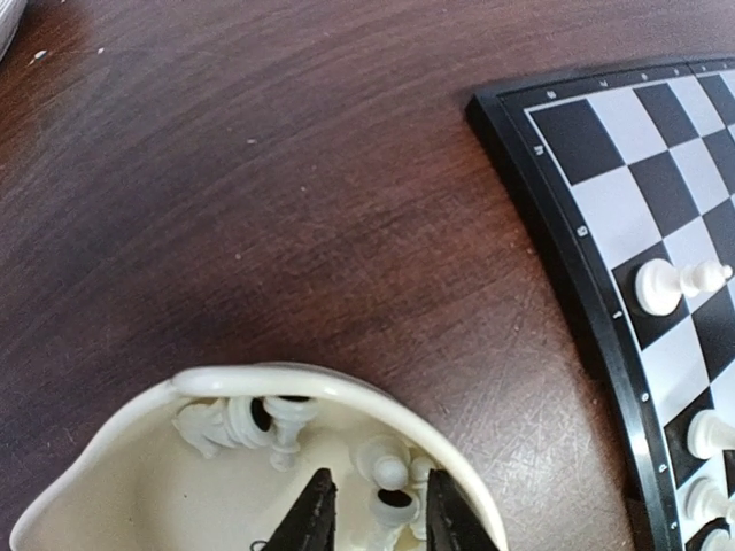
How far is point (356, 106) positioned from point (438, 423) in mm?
119

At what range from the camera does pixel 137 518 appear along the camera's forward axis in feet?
0.325

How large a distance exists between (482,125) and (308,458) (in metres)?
0.128

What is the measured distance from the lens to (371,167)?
0.134 meters

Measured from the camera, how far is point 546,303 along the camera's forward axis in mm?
130

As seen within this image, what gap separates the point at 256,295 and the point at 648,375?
0.140 meters

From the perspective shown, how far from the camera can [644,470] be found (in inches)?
4.24

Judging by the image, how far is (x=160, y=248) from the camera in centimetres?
12.5

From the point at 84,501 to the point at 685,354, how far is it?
0.676 feet

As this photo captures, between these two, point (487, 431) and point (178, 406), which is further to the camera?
point (487, 431)

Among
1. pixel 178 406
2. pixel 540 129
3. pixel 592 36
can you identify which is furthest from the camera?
pixel 592 36

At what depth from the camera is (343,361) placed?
0.406 ft

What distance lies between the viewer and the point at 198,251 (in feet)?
0.412

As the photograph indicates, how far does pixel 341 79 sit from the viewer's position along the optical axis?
0.139 metres

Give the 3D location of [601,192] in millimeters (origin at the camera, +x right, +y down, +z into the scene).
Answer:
(80, -34, 121)

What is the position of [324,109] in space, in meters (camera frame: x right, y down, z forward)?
(-0.020, -0.068, 0.136)

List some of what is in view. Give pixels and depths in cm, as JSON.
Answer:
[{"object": "board", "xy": [574, 138], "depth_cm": 12.3}, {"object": "cream bowl", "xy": [311, 385], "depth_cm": 8.0}, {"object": "table", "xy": [287, 172], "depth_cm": 13.2}]

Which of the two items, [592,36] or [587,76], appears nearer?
[587,76]
